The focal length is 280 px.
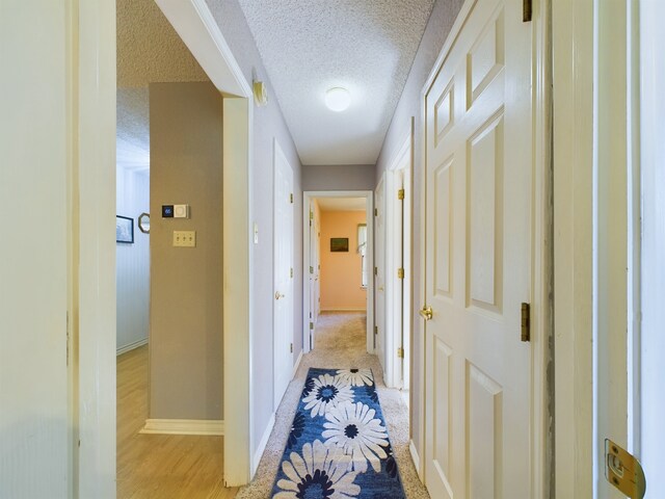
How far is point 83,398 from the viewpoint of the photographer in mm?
500

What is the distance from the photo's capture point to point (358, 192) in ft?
11.8

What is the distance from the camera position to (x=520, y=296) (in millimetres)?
711

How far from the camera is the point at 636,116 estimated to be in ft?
1.21

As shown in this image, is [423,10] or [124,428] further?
[124,428]

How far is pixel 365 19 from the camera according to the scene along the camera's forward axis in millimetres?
1451

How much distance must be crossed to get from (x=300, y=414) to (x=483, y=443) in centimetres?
155

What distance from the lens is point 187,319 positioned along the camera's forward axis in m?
1.96

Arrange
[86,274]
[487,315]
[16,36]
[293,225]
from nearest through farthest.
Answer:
[16,36] → [86,274] → [487,315] → [293,225]

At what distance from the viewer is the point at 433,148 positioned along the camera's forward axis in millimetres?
1341

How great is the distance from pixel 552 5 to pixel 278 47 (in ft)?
4.87

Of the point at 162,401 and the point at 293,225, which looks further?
the point at 293,225

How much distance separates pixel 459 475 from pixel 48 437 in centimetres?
123

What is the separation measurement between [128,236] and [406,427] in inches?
147

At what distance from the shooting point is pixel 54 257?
1.47 feet

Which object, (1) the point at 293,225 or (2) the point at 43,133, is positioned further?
(1) the point at 293,225

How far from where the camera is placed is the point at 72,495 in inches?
18.8

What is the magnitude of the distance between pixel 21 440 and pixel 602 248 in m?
0.87

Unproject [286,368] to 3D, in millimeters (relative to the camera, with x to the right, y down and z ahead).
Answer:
(-419, 1078, 2555)

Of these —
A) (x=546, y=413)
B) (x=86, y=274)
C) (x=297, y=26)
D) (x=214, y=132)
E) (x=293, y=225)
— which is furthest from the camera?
(x=293, y=225)

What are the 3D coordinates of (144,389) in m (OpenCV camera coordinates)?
(-1.70, 1.27, 2.55)

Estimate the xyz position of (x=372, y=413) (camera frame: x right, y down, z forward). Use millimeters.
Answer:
(303, 1238, 2133)

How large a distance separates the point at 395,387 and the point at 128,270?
344 centimetres
